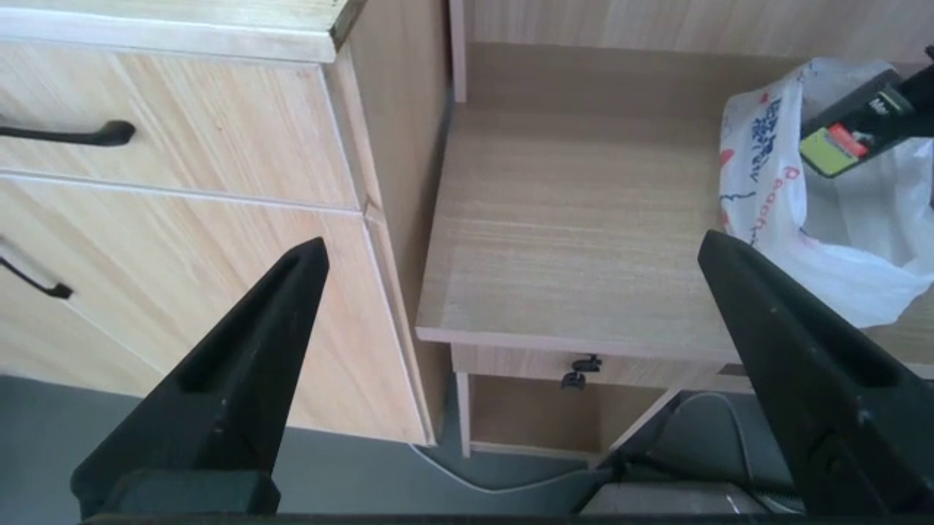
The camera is 41 cm above the table.
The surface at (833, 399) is 33 cm above the table.
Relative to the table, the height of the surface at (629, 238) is 0 cm.
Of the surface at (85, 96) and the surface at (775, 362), the surface at (775, 362) is higher.
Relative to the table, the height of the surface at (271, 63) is 24 cm.
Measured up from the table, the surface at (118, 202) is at 9 cm.
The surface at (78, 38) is 24 cm above the table.
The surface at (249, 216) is 9 cm above the table.
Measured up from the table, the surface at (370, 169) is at 14 cm.
